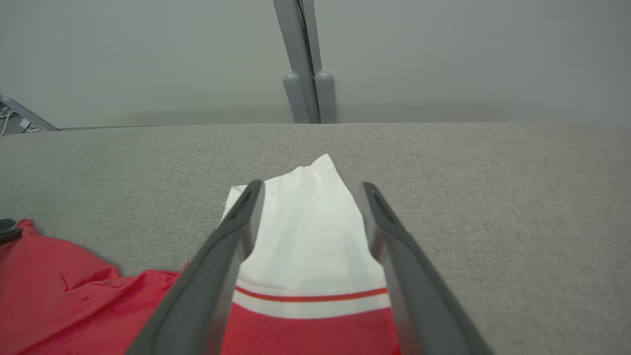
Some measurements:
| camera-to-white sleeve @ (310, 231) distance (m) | 0.189 |
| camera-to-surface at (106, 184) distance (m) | 0.259 |
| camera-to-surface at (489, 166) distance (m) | 0.210 |
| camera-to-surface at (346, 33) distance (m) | 0.419 |
